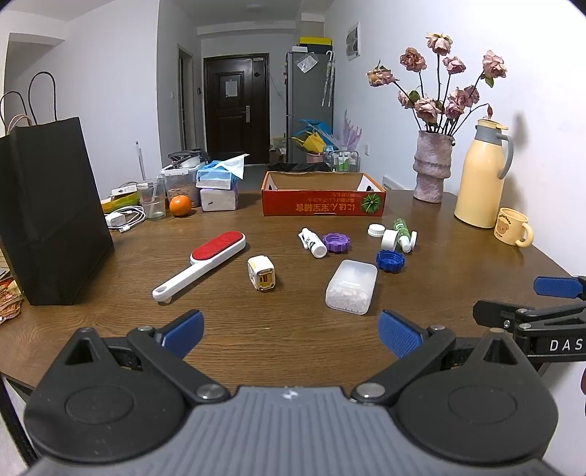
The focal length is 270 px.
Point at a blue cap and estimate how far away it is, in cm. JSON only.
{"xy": [390, 259], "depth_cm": 49.5}
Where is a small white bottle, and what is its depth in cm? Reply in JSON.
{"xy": [312, 242], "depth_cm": 53.4}
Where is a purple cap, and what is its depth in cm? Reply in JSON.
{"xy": [336, 242], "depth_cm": 56.5}
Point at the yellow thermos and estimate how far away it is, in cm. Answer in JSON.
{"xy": [483, 176], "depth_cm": 61.3}
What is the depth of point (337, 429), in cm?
4.7
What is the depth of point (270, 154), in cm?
477.1
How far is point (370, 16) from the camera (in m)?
1.566
